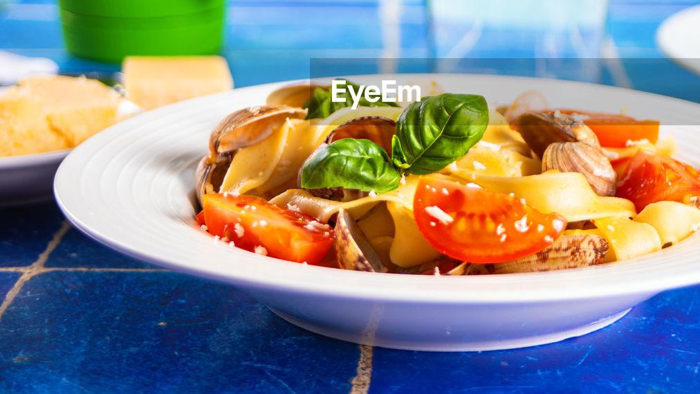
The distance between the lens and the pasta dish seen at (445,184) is 44 centimeters.
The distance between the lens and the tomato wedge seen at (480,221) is 42 centimeters.
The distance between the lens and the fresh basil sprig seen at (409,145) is 45 centimeters.
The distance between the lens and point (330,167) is 44 centimeters.
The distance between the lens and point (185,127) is 53 centimeters.
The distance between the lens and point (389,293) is 38 centimeters.
